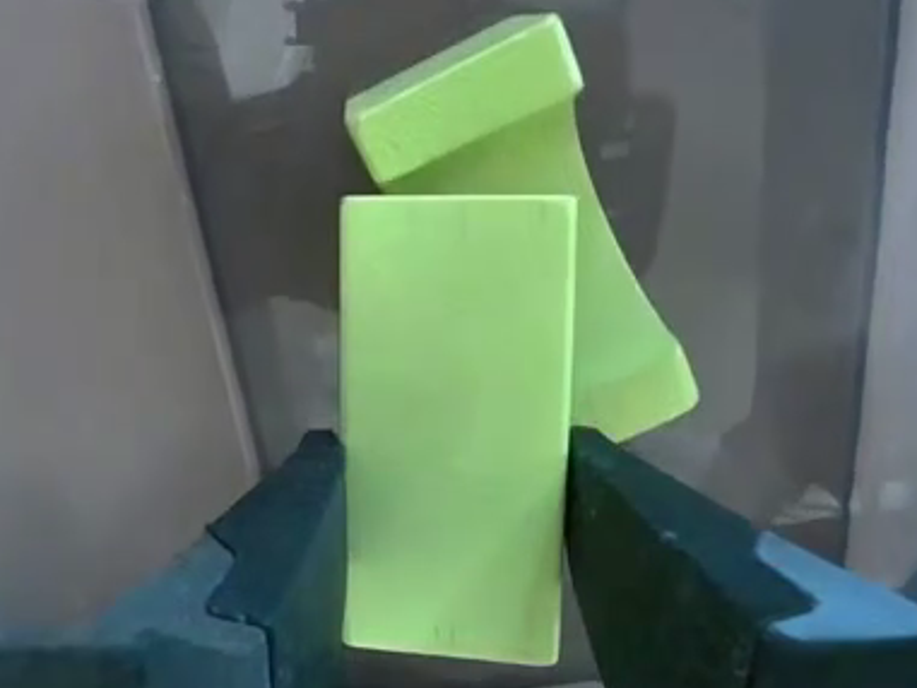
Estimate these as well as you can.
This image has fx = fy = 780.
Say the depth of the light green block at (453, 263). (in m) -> 0.090 m.
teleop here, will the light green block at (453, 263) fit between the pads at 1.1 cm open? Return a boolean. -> False
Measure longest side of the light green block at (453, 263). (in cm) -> 5.8 cm.
